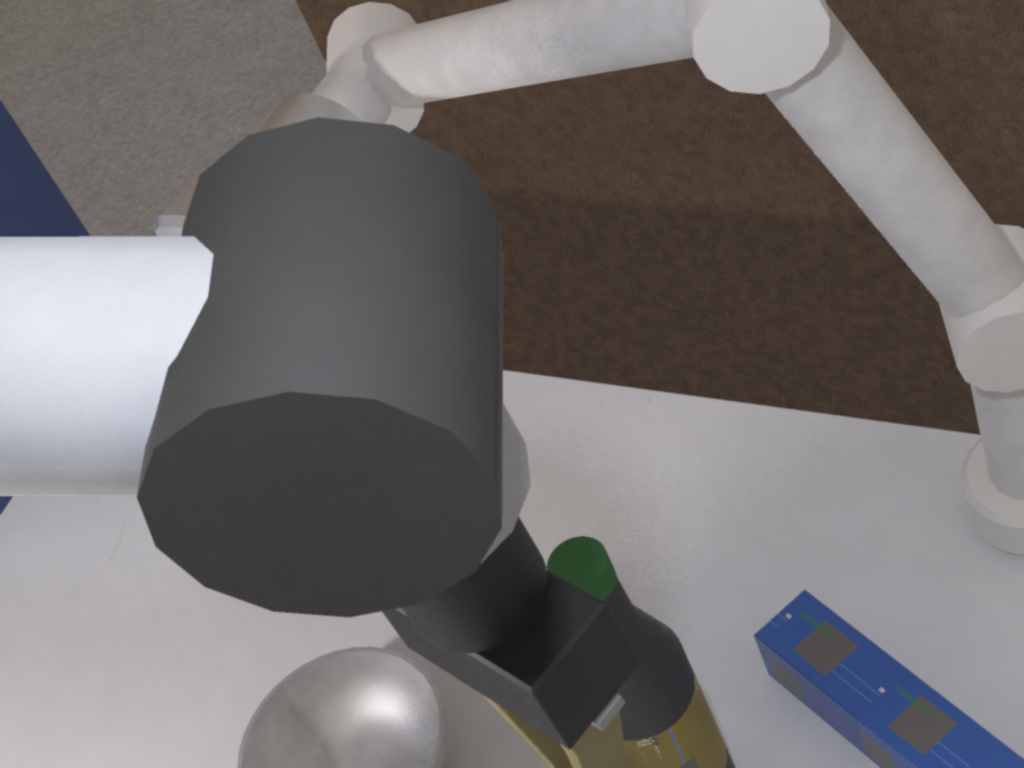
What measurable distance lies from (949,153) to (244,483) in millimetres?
1054

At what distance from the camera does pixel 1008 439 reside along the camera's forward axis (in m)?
1.04

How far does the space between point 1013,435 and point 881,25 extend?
47.3 cm

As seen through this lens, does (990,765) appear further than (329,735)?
No

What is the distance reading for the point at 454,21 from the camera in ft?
3.42

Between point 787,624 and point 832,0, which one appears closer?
point 787,624

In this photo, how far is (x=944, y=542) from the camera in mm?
1116

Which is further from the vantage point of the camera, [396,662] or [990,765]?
[396,662]

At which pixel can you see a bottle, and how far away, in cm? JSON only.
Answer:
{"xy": [661, 677], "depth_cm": 93.7}

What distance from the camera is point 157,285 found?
0.55 meters

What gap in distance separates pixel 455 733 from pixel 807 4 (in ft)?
1.72

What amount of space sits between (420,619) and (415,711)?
1.649 feet

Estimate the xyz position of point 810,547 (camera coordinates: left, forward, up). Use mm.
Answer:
(-182, 1144, -99)

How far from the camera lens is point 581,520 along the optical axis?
121.2 centimetres

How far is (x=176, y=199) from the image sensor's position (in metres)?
1.08

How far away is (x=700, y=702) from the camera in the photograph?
0.98 meters

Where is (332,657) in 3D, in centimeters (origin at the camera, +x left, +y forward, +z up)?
(10.9, 114.4, -16.6)

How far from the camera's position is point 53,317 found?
54.7 cm
